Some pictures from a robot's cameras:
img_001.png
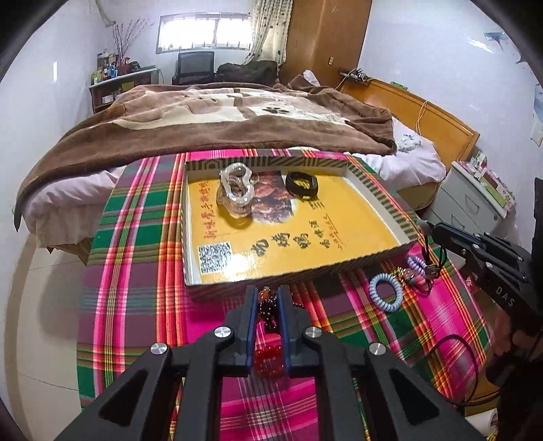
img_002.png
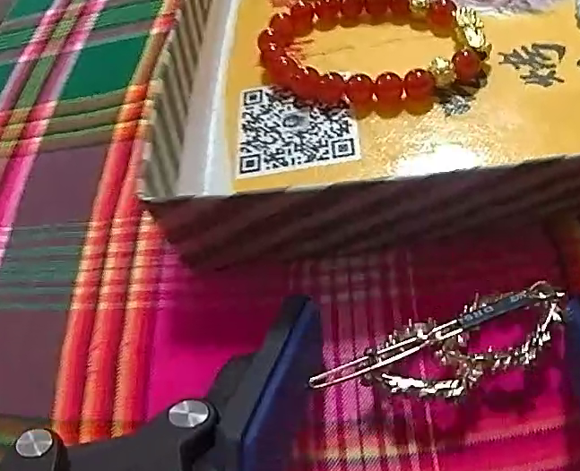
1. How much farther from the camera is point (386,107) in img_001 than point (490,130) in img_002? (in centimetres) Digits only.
116.0
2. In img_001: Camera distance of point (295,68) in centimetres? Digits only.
171.9
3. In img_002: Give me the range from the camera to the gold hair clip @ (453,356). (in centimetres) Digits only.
12.0
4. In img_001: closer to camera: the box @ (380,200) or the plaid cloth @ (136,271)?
plaid cloth
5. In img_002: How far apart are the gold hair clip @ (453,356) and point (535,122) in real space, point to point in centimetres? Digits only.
8.3
